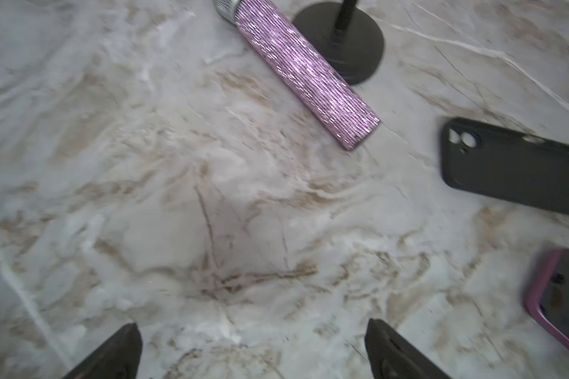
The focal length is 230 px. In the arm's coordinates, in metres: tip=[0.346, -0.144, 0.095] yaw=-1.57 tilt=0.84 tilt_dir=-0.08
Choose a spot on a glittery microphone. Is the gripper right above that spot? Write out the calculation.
Glittery microphone: at (243, 5)
Going straight down, the gripper lands at: (241, 321)
Gap right in the image ≈ -0.004 m
Gap up in the image ≈ 0.280 m
Image right, in the arm's axes = (cos(yaw), sin(yaw)) = (cos(-1.57), sin(-1.57)) = (0.001, -1.000)
Image up, in the arm's axes = (-sin(yaw), cos(yaw)) = (1.000, 0.001)
Move = gap right × image right + gap up × image up = -0.004 × (0.001, -1.000) + 0.280 × (1.000, 0.001) = (0.280, 0.004) m
Goal = tip + move = (0.346, -0.144) + (0.280, 0.004) = (0.626, -0.140) m
Distance to move = √(0.280² + 0.004²) = 0.280 m
Lined up (within 0.02 m)? 0.280 ≥ 0.02, so no
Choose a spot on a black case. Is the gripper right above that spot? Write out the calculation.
Black case: at (522, 168)
Going straight down, the gripper lands at: (241, 321)
Gap right in the image ≈ 0.282 m
Gap up in the image ≈ 0.129 m
Image right, in the arm's axes = (cos(yaw), sin(yaw)) = (cos(-1.57), sin(-1.57)) = (0.001, -1.000)
Image up, in the arm's axes = (-sin(yaw), cos(yaw)) = (1.000, 0.001)
Move = gap right × image right + gap up × image up = 0.282 × (0.001, -1.000) + 0.129 × (1.000, 0.001) = (0.129, -0.282) m
Goal = tip + move = (0.346, -0.144) + (0.129, -0.282) = (0.475, -0.426) m
Distance to move = √(0.129² + (-0.282)²) = 0.310 m
Lined up (within 0.02 m)? 0.310 ≥ 0.02, so no
